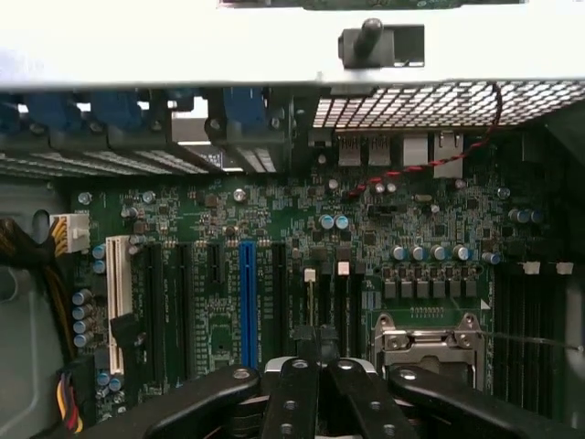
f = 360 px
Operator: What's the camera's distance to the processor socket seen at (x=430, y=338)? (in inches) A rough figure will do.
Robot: Maybe 9 in.
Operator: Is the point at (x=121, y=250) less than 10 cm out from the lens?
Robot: no
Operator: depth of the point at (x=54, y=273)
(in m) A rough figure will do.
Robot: Maybe 0.22 m.
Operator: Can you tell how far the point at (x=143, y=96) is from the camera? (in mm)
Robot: Looks like 119 mm.
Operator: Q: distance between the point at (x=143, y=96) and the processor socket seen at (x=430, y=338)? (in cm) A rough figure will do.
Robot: About 22 cm.
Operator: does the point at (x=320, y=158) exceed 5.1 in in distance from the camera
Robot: yes
